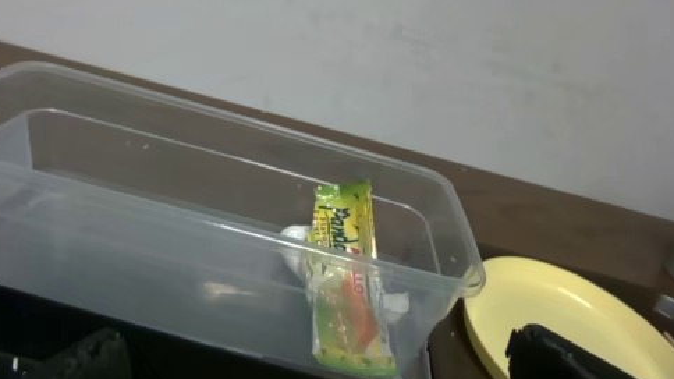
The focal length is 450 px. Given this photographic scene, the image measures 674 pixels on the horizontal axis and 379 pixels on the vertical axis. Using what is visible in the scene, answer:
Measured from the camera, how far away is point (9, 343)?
0.759 ft

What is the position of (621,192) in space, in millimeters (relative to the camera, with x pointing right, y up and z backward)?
(403, -5, -655)

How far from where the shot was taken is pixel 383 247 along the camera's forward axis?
0.362 metres

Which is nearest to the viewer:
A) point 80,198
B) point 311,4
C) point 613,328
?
point 80,198

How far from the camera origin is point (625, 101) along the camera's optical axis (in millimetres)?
587

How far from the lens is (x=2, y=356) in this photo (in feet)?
0.759

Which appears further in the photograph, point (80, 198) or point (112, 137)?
point (112, 137)

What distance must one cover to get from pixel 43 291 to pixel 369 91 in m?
0.434

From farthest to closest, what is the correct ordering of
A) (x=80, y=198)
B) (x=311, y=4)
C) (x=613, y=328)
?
(x=311, y=4) → (x=613, y=328) → (x=80, y=198)

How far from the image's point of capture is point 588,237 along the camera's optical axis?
1.828ft

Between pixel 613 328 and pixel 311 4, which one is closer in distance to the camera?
pixel 613 328

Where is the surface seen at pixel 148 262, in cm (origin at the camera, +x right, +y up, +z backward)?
(-10.4, -4.0, -24.4)

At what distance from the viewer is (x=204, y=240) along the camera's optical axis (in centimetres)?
23.0

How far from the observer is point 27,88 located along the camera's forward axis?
0.979 feet

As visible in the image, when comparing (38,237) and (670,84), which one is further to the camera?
(670,84)

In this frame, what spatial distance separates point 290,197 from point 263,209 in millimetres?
26

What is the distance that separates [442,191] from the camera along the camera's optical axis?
0.326 m

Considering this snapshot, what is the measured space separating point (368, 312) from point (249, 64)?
408 mm

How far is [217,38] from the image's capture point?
556mm

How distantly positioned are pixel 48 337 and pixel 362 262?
0.170 m

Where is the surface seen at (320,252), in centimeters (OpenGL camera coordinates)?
(-0.8, -3.2, -22.8)

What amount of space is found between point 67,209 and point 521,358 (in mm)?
220

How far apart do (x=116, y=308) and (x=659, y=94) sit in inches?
25.72
